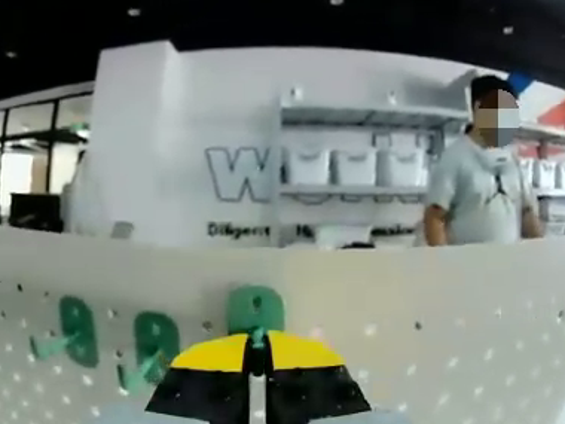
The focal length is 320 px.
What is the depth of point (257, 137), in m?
2.688
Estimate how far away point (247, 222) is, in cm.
265.5
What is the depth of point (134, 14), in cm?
214.8
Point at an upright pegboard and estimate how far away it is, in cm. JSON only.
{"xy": [443, 339], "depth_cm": 12.8}
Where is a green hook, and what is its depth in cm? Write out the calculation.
Position in the image: (254, 310)
Opposite edges: (226, 309), (284, 309)
Size in pixels = 284 - 226 = 58 px
Physical size ≈ 2.6 cm
Distance = focal length * physical size / size in pixels = 320 * 2.6 / 58 = 14.3 cm
